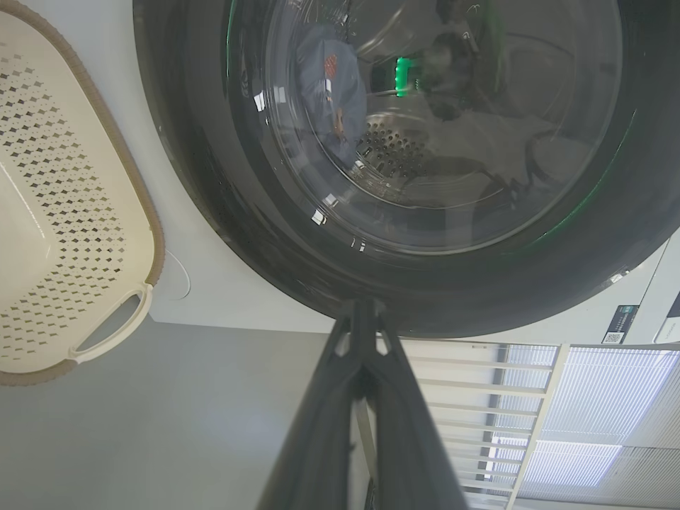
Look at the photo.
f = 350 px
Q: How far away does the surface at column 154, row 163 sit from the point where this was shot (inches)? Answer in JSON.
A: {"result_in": 15.8}
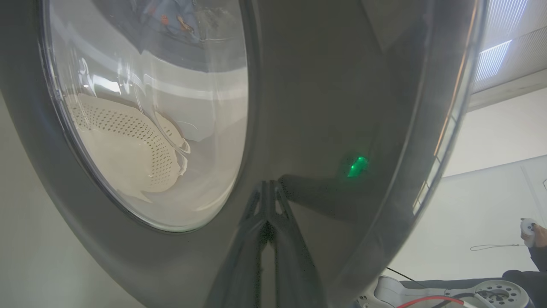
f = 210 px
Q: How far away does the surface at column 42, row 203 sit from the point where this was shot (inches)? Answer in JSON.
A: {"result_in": 16.0}
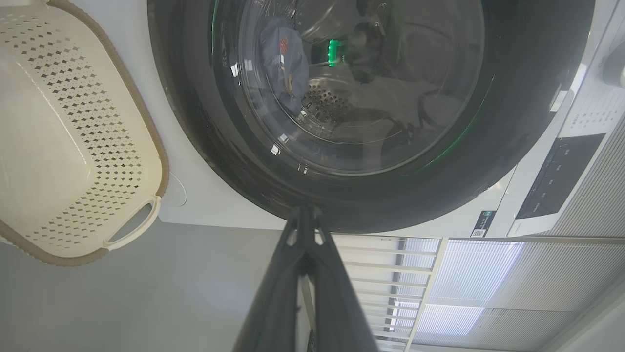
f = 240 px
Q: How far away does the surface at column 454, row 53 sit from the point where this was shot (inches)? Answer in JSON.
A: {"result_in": 11.4}
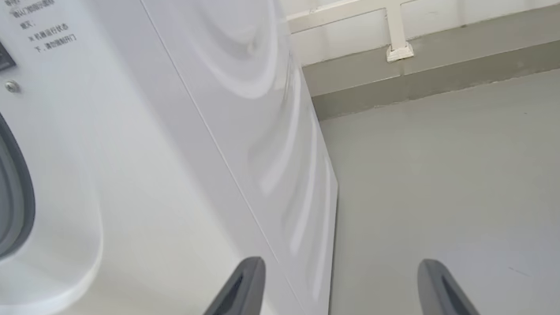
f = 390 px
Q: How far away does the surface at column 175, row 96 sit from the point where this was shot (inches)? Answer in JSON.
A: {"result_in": 11.4}
